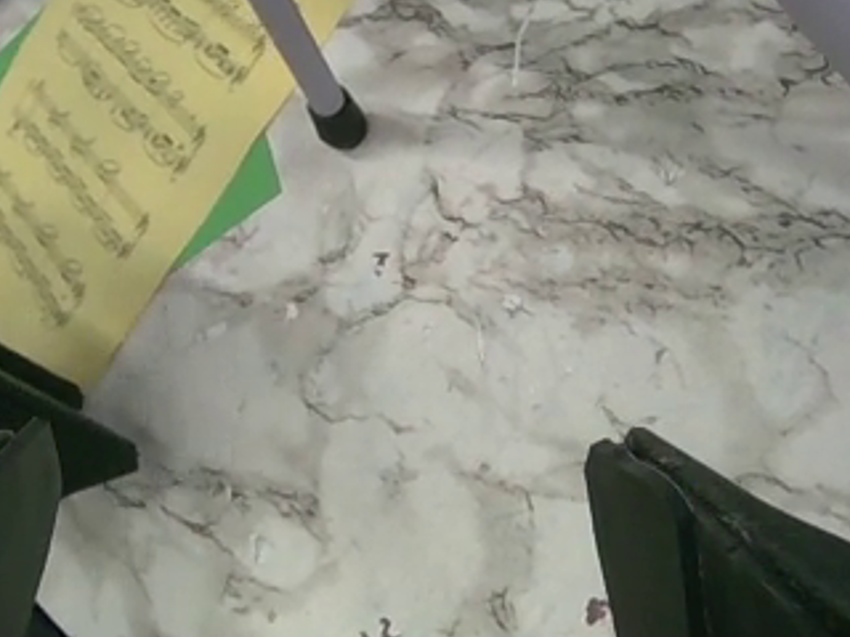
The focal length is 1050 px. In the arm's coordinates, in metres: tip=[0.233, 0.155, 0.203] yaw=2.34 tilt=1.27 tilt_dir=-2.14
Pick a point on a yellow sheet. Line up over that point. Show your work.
Yellow sheet: pixel (136, 96)
Spot straight below the gripper: (751, 558)
Offset right in the image ≈ -0.268 m
Offset up in the image ≈ 0.243 m
Image right, in the arm's axes = (cos(yaw), sin(yaw)) = (cos(2.34), sin(2.34)) = (-0.696, 0.718)
Image up, in the arm's axes = (-sin(yaw), cos(yaw)) = (-0.718, -0.696)
Move = offset right × image right + offset up × image up = -0.268 × (-0.696, 0.718) + 0.243 × (-0.718, -0.696) = (0.012, -0.362) m
New position = tip + move = (0.233, 0.155) + (0.012, -0.362) = (0.245, -0.207) m
Distance to move = √(0.012² + (-0.362)²) = 0.362 m
Already lined up (within 0.02 m)? 0.362 ≥ 0.02, so no
